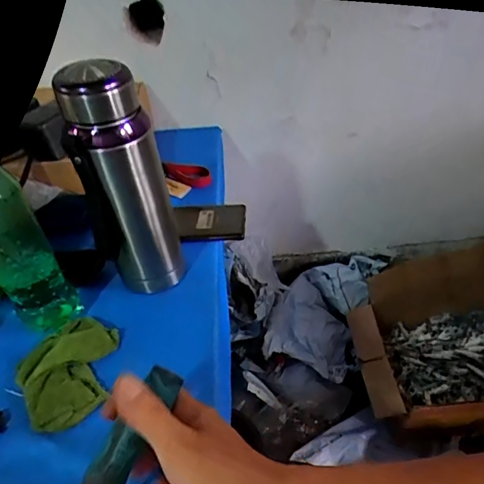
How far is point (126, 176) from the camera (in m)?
0.432
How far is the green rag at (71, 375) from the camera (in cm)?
45.5
